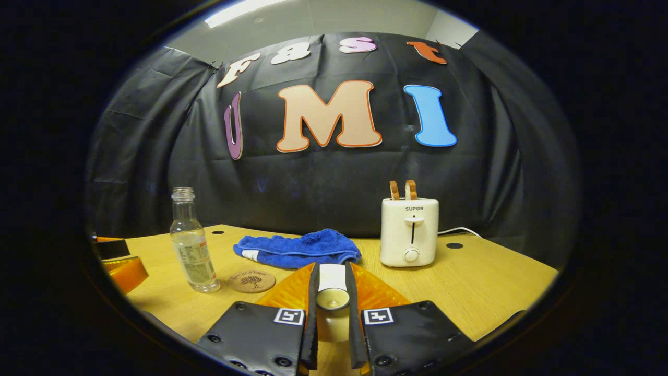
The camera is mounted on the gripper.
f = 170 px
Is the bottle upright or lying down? The bottle is standing upright.
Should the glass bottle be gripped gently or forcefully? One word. Gently
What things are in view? A glass bottle, a round wooden coaster, a blue cloth, a white toaster with bread, a gripper holding something, and colourful letters on a black curtain.
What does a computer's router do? Forwards data between networks
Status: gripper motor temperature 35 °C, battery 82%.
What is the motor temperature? 35 °C
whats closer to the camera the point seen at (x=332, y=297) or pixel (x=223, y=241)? The point seen at (x=332, y=297)
